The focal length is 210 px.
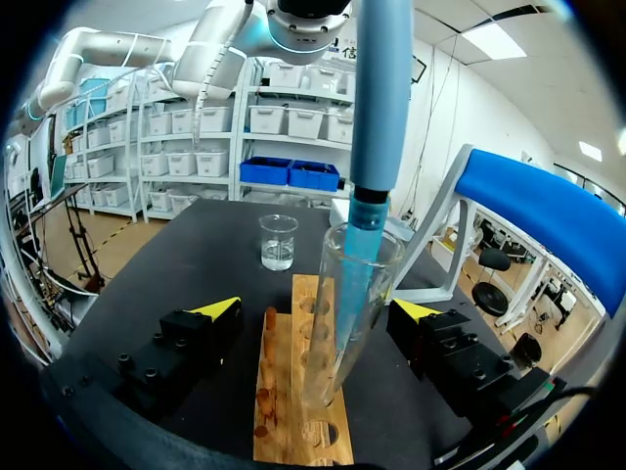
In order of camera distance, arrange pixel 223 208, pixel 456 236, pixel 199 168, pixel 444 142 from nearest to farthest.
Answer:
1. pixel 223 208
2. pixel 199 168
3. pixel 456 236
4. pixel 444 142

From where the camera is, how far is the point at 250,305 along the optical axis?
0.896ft

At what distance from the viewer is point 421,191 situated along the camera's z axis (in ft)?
7.930

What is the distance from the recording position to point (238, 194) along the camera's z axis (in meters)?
1.754

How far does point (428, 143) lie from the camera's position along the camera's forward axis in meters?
2.145

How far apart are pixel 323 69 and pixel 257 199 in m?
1.387

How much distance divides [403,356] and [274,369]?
16.8 centimetres

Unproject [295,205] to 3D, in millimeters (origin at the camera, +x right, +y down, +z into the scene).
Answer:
(-222, -248, 2119)

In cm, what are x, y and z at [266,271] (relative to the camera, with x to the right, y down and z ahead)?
(-8.9, 7.5, 35.0)

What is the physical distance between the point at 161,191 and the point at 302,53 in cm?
229.3

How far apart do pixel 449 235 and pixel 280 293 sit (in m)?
2.105

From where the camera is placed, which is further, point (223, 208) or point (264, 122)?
point (264, 122)

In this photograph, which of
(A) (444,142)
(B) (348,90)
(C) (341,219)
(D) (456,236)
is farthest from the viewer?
(A) (444,142)

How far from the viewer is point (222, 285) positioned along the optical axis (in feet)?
0.975

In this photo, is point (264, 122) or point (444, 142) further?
point (444, 142)

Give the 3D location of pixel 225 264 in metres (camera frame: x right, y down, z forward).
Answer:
(-0.166, 0.065, 0.344)

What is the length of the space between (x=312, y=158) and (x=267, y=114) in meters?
0.833

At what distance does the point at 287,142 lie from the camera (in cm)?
205.3

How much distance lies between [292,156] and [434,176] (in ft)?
5.975

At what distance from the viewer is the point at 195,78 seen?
18.2cm

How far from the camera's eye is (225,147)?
1.910m

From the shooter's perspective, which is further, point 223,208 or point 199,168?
point 199,168

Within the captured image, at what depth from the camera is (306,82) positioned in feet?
4.941
